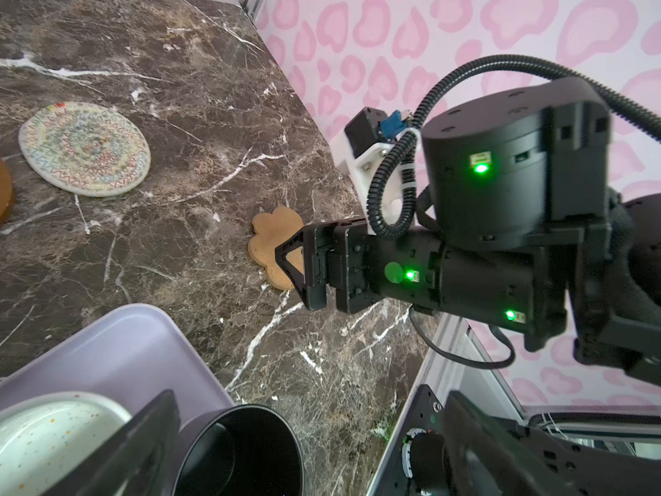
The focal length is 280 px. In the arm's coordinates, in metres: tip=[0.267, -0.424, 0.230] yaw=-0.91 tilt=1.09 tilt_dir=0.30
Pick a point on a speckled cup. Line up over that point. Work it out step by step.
Speckled cup: pixel (34, 442)
Where the gripper would land: (168, 412)
Offset right in the picture ≈ -0.085 m
Offset up in the picture ≈ -0.019 m
Picture right, in the arm's axes = (cos(yaw), sin(yaw)) = (cos(-0.91), sin(-0.91)) = (0.614, -0.790)
Picture up, in the arm's axes = (-sin(yaw), cos(yaw)) = (0.790, 0.614)
Move = offset right × picture right + offset up × picture up = -0.085 × (0.614, -0.790) + (-0.019) × (0.790, 0.614) = (-0.067, 0.055) m
New position = tip + move = (0.267, -0.424) + (-0.067, 0.055) = (0.200, -0.369) m
Length of the move = √((-0.067)² + 0.055²) = 0.087 m
Lined up already (within 0.02 m)? 0.087 ≥ 0.02, so no
